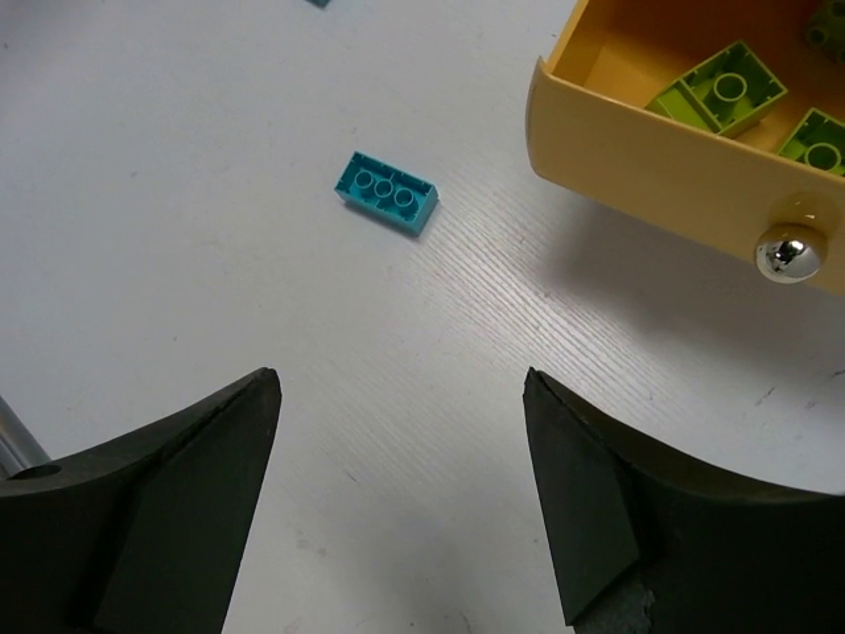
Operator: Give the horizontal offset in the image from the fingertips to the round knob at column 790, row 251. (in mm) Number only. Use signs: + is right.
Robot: 140
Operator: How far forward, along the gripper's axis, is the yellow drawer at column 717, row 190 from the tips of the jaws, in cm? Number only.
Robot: 7.8
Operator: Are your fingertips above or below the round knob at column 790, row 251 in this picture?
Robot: below
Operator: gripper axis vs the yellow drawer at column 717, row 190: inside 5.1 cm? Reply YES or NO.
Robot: NO
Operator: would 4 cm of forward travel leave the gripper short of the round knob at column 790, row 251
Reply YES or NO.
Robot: YES
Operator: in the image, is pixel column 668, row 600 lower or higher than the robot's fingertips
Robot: lower
